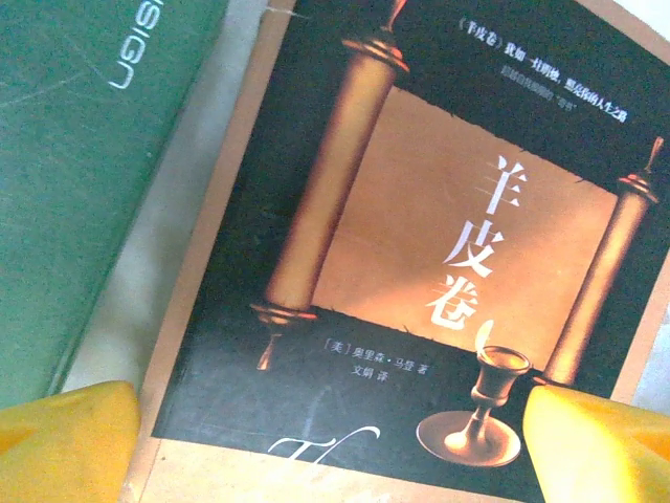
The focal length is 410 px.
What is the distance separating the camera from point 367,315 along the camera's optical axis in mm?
111

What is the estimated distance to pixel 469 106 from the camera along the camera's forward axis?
10.7 centimetres

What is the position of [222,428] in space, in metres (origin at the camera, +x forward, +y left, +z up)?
(0.107, 0.027, -0.045)

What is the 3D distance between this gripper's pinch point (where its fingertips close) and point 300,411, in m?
0.021

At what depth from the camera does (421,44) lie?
101mm

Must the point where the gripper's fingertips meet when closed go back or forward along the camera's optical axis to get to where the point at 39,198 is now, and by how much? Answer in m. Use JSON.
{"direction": "back", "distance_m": 0.018}

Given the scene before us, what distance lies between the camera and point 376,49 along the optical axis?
0.099 meters

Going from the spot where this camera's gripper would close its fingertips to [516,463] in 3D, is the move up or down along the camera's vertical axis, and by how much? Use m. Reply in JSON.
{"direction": "down", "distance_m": 0.034}

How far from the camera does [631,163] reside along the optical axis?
0.122 meters

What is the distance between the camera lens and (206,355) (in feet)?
0.336

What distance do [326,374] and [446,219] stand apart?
0.173 ft

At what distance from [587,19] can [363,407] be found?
0.123 m

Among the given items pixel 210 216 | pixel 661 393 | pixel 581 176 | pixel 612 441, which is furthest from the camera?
pixel 661 393

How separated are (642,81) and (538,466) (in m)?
0.110

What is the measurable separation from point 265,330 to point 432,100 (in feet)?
0.237

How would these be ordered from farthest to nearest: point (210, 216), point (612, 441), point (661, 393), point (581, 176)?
1. point (661, 393)
2. point (581, 176)
3. point (210, 216)
4. point (612, 441)

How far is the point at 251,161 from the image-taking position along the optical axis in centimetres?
9.7

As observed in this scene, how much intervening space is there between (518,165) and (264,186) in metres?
0.070

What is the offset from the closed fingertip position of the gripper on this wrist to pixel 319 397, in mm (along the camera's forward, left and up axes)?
(19, 3, -5)

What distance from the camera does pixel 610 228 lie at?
0.407ft

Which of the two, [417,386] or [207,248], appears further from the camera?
[417,386]

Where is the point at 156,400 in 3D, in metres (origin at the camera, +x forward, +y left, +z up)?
(0.101, 0.042, -0.036)

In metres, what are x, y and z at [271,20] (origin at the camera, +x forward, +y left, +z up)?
(0.092, 0.013, 0.053)

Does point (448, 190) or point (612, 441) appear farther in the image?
point (448, 190)

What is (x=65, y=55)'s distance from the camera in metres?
0.072

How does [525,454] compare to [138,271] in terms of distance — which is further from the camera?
[525,454]

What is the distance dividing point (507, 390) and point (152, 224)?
4.50 inches
